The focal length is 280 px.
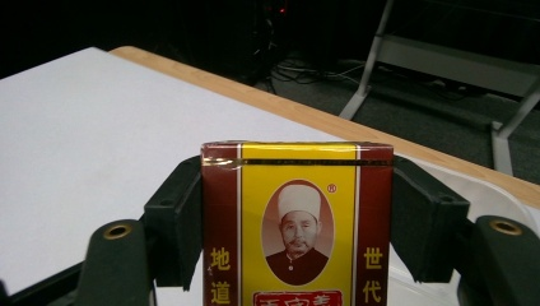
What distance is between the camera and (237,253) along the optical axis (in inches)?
2.86

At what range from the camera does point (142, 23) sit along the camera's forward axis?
118.8 centimetres

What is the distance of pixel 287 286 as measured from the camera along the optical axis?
0.243 feet

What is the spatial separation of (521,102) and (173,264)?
1811mm

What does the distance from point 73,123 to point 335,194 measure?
1.324 feet

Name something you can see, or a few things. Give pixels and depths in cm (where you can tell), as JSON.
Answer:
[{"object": "box", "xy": [297, 223], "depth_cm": 7.3}, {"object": "clear tray", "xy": [490, 191]}]

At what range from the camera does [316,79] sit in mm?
1792

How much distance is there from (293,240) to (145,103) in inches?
15.39

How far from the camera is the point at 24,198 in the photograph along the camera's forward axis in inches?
10.88

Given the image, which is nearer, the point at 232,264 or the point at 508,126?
the point at 232,264

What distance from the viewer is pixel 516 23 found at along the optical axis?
48.64 inches

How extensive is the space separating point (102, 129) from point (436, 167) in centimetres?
37.7

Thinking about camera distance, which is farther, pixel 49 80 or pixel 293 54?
pixel 293 54

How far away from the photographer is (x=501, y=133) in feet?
4.688

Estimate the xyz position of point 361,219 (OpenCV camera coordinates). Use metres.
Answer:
(0.024, 0.018, 0.073)

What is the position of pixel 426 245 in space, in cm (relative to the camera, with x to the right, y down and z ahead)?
(3.7, 2.2, 6.4)

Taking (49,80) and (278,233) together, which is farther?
(49,80)

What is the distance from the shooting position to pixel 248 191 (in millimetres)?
73
